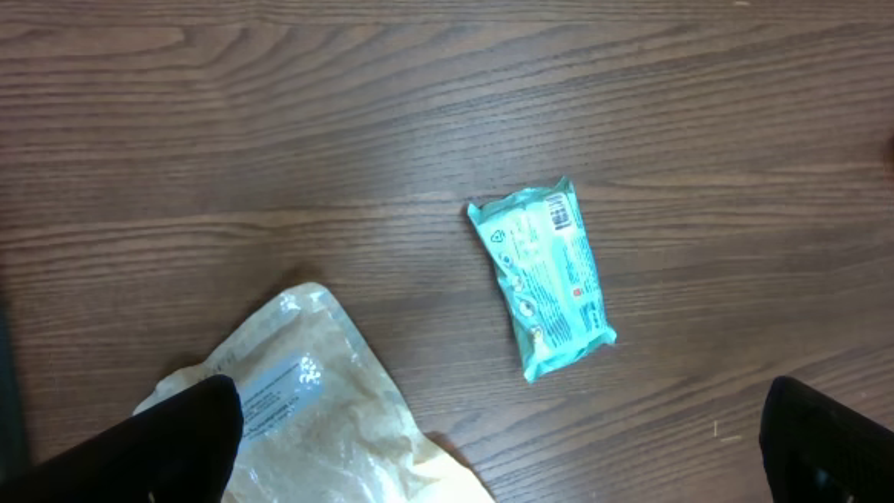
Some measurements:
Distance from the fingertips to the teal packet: 257 mm.
